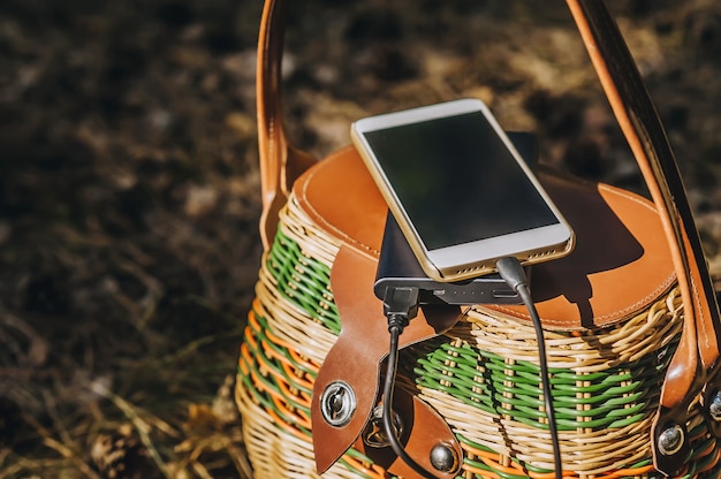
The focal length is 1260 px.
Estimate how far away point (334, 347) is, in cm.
69.8
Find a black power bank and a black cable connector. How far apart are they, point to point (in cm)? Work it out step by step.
Black power bank: at (445, 291), depth ≈ 66.6 cm
Black cable connector: at (400, 305), depth ≈ 66.3 cm
Offset across the image ≈ 2.5 cm
Depth offset = 66.6 − 66.3 = 0.3 cm
Total distance = √(offset across the image² + depth offset²) = √(2.5² + 0.3²) = 2.5 cm
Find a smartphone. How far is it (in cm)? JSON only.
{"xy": [460, 189], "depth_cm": 70.7}
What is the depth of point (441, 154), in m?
0.736
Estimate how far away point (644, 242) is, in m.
0.717
